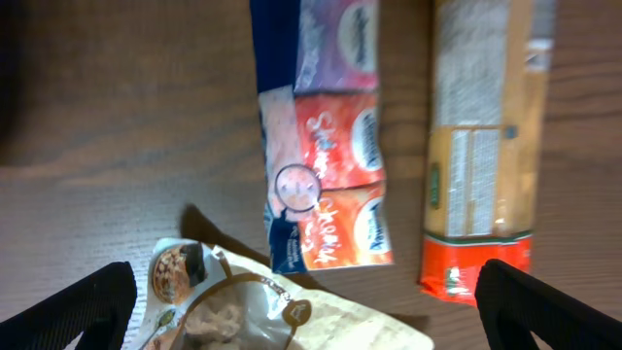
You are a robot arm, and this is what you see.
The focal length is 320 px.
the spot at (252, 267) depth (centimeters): 23.7
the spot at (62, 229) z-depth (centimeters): 22.0
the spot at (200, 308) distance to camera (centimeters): 21.1
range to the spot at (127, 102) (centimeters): 21.3
